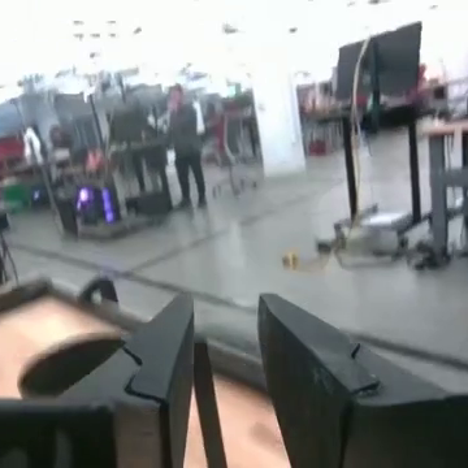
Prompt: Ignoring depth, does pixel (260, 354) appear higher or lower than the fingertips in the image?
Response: In the image, pixel (260, 354) appears lower than the fingertips.

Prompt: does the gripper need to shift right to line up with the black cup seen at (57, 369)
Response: No.

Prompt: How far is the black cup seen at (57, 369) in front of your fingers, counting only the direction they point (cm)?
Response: Around 15.1 cm forward.

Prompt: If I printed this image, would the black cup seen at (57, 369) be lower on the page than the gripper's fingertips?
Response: Yes.

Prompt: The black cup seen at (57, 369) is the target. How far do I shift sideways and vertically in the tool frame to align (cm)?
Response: It's 10.1 cm left and 13.9 cm down in the gripper's frame.

